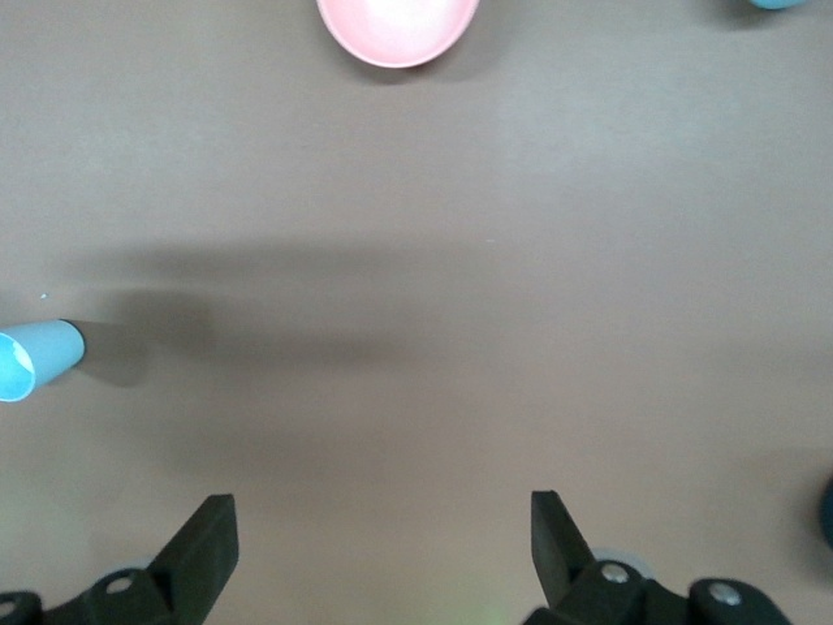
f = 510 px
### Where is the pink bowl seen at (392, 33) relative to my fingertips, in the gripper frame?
0.4 inches to the left, 10.8 inches up, 12.4 inches forward.

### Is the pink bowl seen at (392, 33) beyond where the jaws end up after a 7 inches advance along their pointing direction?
Yes.

